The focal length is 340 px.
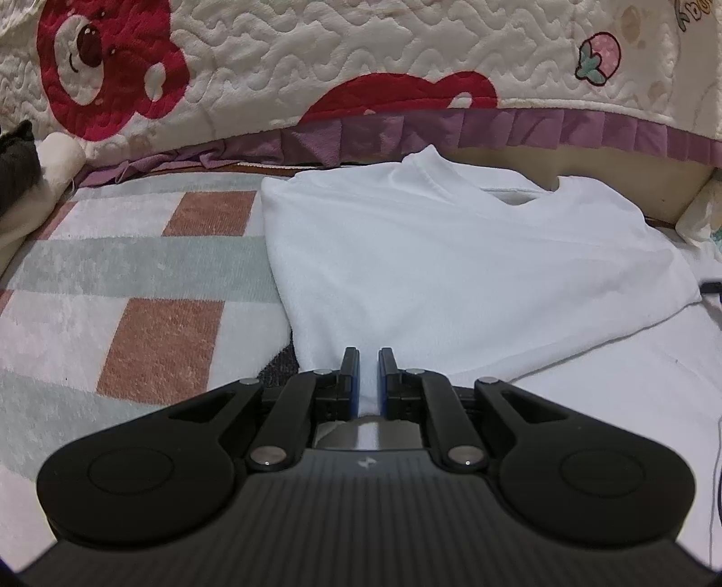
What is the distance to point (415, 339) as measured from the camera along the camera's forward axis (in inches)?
6.95

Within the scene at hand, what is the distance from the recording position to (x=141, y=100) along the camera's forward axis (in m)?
0.252

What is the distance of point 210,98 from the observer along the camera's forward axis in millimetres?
264

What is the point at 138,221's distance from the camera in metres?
0.236

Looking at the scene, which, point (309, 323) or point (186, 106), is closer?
point (309, 323)

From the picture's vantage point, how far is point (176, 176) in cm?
29.0

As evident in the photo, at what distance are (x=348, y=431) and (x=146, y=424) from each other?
96 millimetres

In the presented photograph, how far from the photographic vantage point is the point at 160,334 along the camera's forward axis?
16.8cm

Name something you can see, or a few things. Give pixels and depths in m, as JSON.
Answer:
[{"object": "checked rug", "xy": [136, 289], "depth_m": 0.187}, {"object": "quilted bedspread", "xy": [280, 68], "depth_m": 0.255}]

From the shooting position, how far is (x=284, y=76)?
0.261 meters

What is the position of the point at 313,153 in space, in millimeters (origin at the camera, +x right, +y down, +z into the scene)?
(-51, -126, 317)

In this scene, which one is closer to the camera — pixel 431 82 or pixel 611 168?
pixel 431 82

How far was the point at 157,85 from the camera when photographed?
24.5cm

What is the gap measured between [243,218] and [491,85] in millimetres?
264

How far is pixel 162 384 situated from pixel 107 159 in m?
0.301

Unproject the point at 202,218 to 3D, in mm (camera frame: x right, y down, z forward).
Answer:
(-131, -50, 248)

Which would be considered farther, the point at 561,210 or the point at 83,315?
the point at 561,210

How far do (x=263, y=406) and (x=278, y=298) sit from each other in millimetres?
116
